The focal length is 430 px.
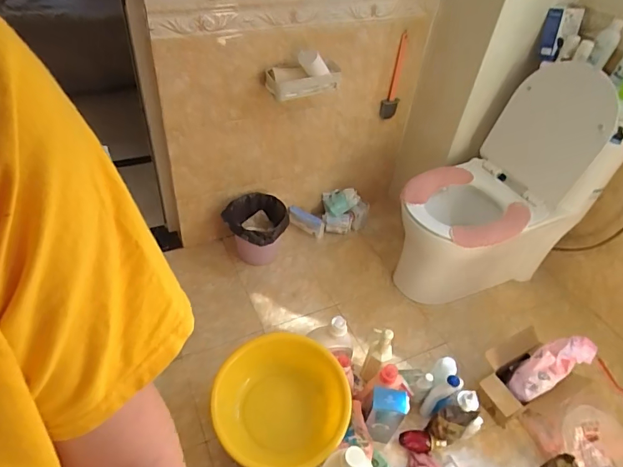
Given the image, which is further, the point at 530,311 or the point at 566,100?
the point at 530,311

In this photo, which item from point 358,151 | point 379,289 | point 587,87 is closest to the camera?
point 587,87

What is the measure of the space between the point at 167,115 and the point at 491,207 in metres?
1.184

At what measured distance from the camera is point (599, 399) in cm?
144.1

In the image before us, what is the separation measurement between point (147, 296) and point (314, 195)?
1.739m

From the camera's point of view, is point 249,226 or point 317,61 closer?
point 317,61

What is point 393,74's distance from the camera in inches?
69.24

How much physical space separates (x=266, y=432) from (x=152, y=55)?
3.716ft

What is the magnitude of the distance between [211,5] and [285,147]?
582 mm

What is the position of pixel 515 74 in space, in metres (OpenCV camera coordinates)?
(0.776, -0.606, 1.673)

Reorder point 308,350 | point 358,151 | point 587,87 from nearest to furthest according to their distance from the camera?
point 308,350 → point 587,87 → point 358,151

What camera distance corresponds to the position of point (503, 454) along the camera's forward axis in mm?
1313

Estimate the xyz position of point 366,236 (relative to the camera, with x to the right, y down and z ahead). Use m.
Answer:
(0.262, 0.015, 2.056)

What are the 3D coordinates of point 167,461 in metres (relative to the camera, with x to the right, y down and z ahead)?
(-0.104, 0.164, 0.303)

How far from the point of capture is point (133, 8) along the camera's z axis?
1.139 meters

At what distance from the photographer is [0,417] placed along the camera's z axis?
6.95 inches

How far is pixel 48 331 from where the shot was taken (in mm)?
186

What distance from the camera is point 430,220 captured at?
4.687 feet

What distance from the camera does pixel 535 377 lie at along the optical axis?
1229 mm

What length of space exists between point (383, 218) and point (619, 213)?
2.949 feet

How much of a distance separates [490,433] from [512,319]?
1.652 feet

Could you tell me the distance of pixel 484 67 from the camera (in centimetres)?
176.0

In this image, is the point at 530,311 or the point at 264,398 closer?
the point at 264,398
